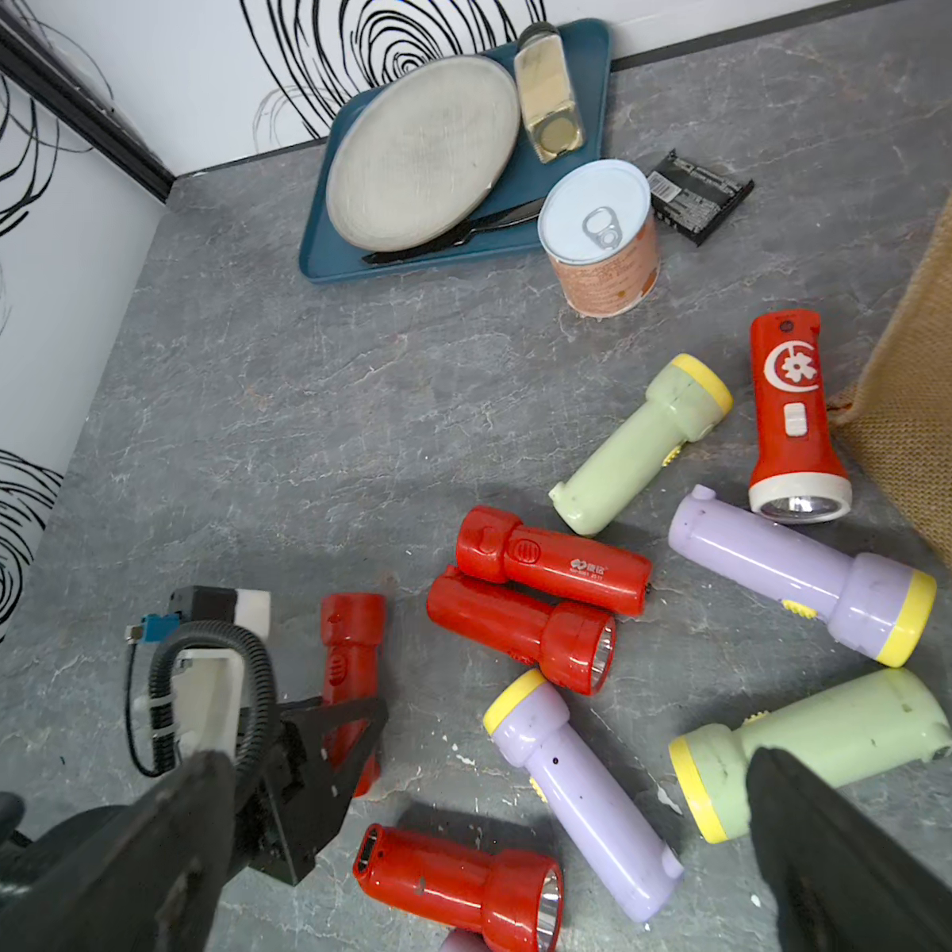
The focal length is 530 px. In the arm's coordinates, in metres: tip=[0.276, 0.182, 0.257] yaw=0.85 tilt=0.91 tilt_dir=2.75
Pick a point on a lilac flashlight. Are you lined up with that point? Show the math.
Lilac flashlight: pixel (581, 798)
Where the gripper would land, going straight down: (660, 725)
Error right in the image: about -0.040 m
Error up in the image: about -0.033 m
Image right, in the arm's axes = (cos(yaw), sin(yaw)) = (cos(0.85), sin(0.85)) = (0.660, 0.751)
Image up, in the arm's axes = (-sin(yaw), cos(yaw)) = (-0.751, 0.660)
Move = error right * image right + error up * image up = -0.040 * (0.660, 0.751) + (-0.033) * (-0.751, 0.660) = (-0.002, -0.052) m
Goal = tip + move = (0.276, 0.182) + (-0.002, -0.052) = (0.274, 0.130) m
Length of the move = sqrt((-0.002)^2 + (-0.052)^2) = 0.052 m
Lined up (within 0.02 m)? 0.052 >= 0.02, so no
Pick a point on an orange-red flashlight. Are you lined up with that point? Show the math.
Orange-red flashlight: pixel (794, 420)
Where the gripper would land, going straight down: (660, 725)
Error right in the image: about 0.091 m
Error up in the image: about 0.145 m
Image right, in the arm's axes = (cos(yaw), sin(yaw)) = (cos(0.85), sin(0.85)) = (0.660, 0.751)
Image up, in the arm's axes = (-sin(yaw), cos(yaw)) = (-0.751, 0.660)
Move = error right * image right + error up * image up = 0.091 * (0.660, 0.751) + 0.145 * (-0.751, 0.660) = (-0.049, 0.164) m
Goal = tip + move = (0.276, 0.182) + (-0.049, 0.164) = (0.227, 0.346) m
Length of the move = sqrt((-0.049)^2 + 0.164^2) = 0.171 m
Lined up (within 0.02 m)? 0.171 >= 0.02, so no
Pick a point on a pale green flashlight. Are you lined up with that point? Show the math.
Pale green flashlight: pixel (835, 734)
Where the gripper would land, going straight down: (660, 725)
Error right in the image: about 0.083 m
Error up in the image: about 0.000 m
Image right, in the arm's axes = (cos(yaw), sin(yaw)) = (cos(0.85), sin(0.85)) = (0.660, 0.751)
Image up, in the arm's axes = (-sin(yaw), cos(yaw)) = (-0.751, 0.660)
Move = error right * image right + error up * image up = 0.083 * (0.660, 0.751) + 0.000 * (-0.751, 0.660) = (0.055, 0.062) m
Goal = tip + move = (0.276, 0.182) + (0.055, 0.062) = (0.331, 0.244) m
Length of the move = sqrt(0.055^2 + 0.062^2) = 0.083 m
Lined up (within 0.02 m)? 0.083 >= 0.02, so no
